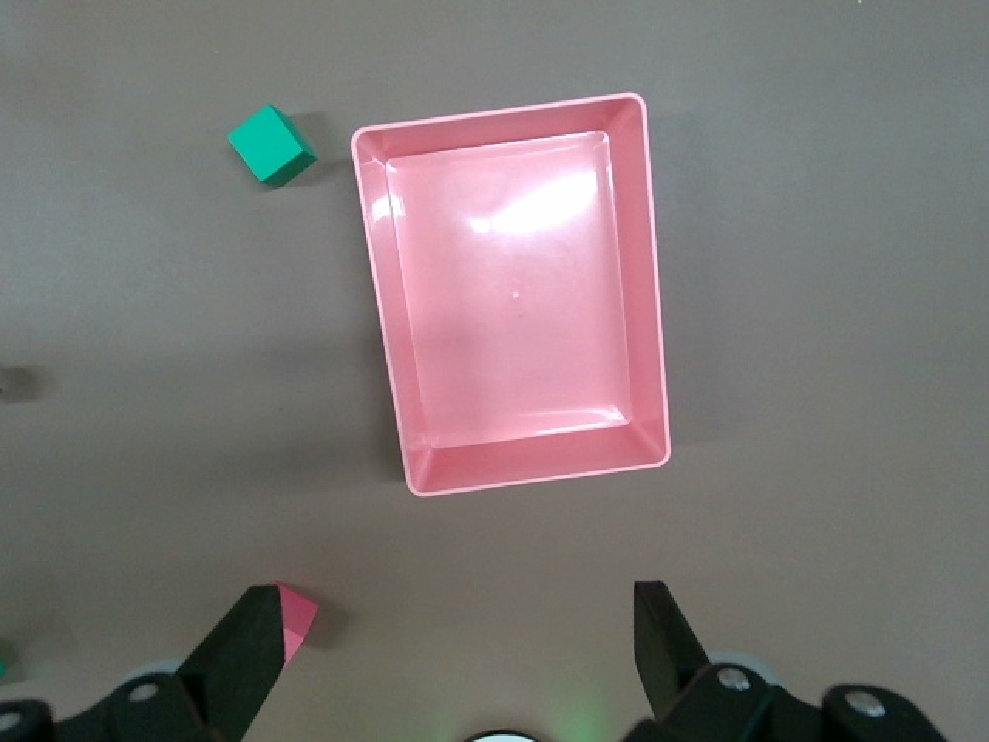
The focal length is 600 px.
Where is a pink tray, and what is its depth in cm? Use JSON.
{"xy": [510, 217], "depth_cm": 58.8}
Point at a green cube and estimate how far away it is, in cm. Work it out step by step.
Location: (269, 142)
Opposite edges: (247, 166), (296, 128)
Size in the image = √((296 - 247)² + (166 - 128)²) = 62 px
Physical size ≈ 5.5 cm
Depth = focal length · physical size / size in the image = 600 · 5.5 / 62 = 53.2 cm
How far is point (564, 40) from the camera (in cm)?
55.5
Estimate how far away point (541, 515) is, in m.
0.656
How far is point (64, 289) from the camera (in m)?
0.596
